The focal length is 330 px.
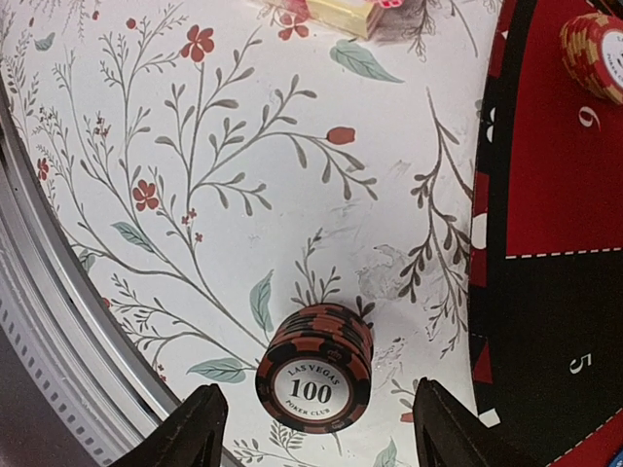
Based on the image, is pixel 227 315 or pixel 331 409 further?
pixel 227 315

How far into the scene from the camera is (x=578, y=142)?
0.351 ft

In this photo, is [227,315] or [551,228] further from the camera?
[227,315]

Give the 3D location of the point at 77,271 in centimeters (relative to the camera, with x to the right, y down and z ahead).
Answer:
(-13.9, 2.4, 16.1)

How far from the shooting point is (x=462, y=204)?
12.2 cm

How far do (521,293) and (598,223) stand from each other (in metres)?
0.049

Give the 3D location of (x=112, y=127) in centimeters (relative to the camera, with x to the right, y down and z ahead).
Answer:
(-10.4, -5.4, 14.5)

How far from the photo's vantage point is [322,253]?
13.4 centimetres

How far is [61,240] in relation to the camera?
161mm

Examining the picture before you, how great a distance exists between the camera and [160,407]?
6.36 inches

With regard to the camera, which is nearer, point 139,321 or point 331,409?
point 331,409

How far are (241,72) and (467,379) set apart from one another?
0.558 ft

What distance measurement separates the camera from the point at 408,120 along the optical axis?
12.2 cm

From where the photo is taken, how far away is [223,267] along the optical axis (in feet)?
0.469

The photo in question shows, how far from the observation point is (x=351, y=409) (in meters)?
0.101

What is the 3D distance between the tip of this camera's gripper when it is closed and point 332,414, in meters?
0.015

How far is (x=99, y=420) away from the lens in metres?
0.174

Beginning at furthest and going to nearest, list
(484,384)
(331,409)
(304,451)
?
(304,451), (484,384), (331,409)

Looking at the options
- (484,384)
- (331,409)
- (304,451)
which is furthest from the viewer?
(304,451)

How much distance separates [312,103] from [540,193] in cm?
10.1

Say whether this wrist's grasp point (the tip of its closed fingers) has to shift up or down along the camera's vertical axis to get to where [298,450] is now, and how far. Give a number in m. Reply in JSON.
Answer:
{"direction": "down", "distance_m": 0.065}

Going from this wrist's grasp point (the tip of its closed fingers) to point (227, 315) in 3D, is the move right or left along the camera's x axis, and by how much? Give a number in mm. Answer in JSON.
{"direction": "left", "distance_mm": 41}

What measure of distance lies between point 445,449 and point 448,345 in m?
0.065

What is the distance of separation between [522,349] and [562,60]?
0.426 ft

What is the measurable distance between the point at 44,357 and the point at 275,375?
0.206 m

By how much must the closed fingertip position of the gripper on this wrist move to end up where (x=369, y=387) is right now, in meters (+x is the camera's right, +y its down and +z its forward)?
(0.017, 0.000, 0.008)

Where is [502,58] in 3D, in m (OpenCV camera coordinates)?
(0.078, -0.071, 0.109)
